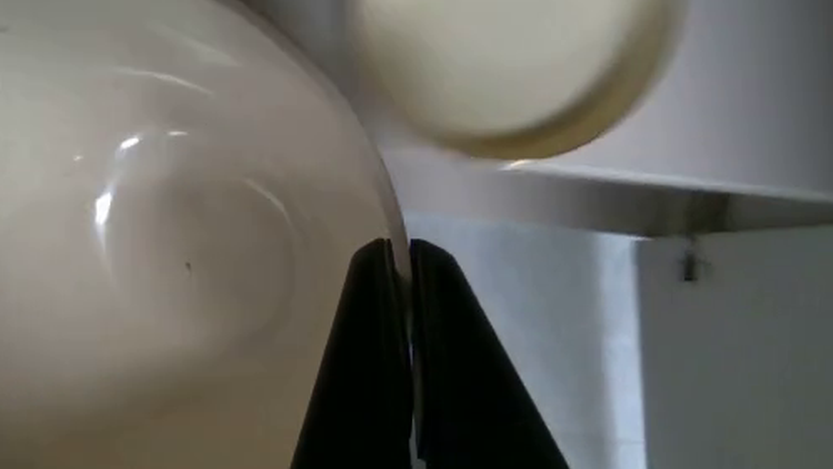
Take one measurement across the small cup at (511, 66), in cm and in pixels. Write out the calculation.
Actual size ≈ 16.0 cm
Edges: (359, 66), (665, 66)
Size in the image = 665 - 359 = 306 px
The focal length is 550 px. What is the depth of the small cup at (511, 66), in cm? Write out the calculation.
Depth = focal length × actual size / size in the image = 550 × 16.0 / 306 = 28.8 cm
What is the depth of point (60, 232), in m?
0.183
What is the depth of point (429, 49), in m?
0.302
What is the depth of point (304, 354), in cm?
17.4
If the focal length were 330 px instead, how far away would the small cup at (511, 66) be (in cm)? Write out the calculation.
Depth = focal length × actual size / size in the image = 330 × 16.0 / 306 = 17.3 cm
